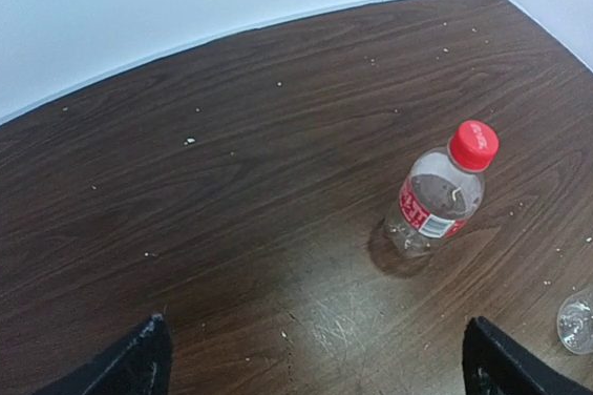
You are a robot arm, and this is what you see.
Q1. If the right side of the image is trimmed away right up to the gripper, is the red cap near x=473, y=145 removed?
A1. yes

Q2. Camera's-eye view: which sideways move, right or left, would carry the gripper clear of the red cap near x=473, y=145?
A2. left

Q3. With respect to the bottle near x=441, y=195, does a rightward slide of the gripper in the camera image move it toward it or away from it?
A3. toward it

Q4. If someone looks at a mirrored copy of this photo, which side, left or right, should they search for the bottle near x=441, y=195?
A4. left

